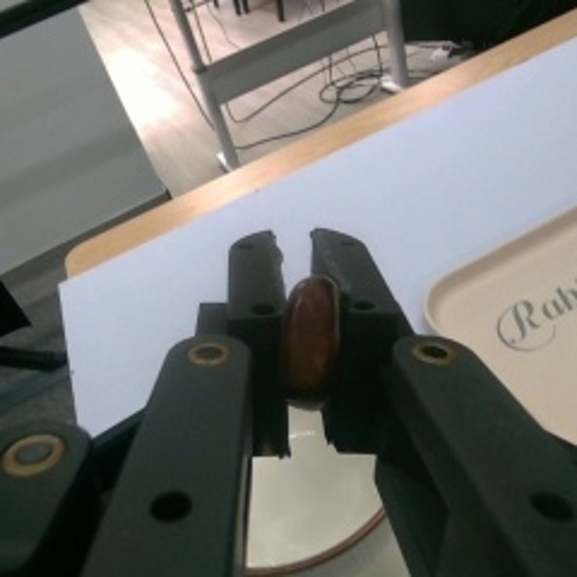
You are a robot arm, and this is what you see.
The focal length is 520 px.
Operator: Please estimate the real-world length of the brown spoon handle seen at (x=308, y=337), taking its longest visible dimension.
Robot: Approximately 2.2 centimeters.
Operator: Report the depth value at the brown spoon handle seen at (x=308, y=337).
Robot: It's about 8.7 centimeters away.
